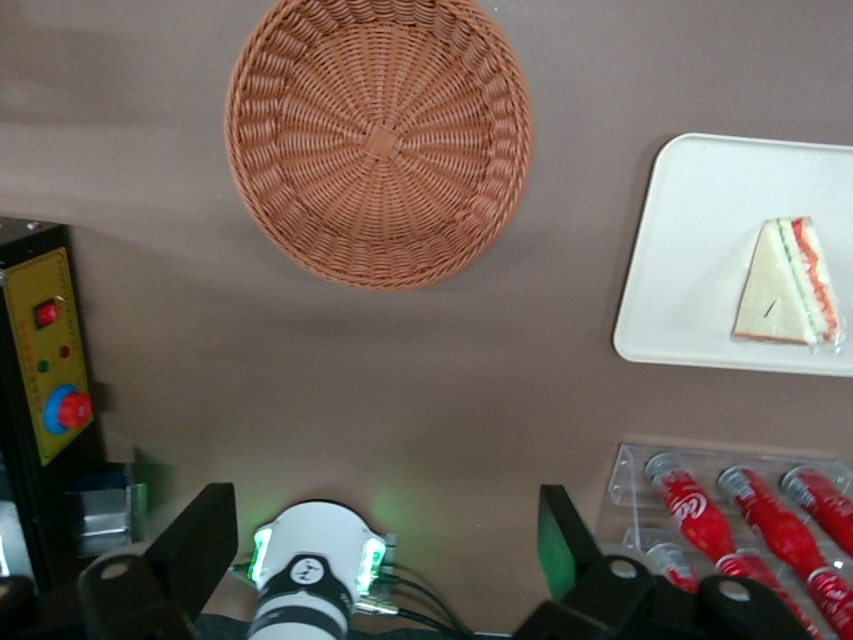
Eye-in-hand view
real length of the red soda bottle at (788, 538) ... 15.5 centimeters
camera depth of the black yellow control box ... 57.9 centimeters
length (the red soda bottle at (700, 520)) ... 15.0 centimeters
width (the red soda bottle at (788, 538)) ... 4.8 centimeters
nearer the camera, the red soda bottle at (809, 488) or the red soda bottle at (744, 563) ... The red soda bottle at (744, 563)
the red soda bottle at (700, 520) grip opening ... 4.9 centimeters
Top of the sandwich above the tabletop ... 10.2 centimeters
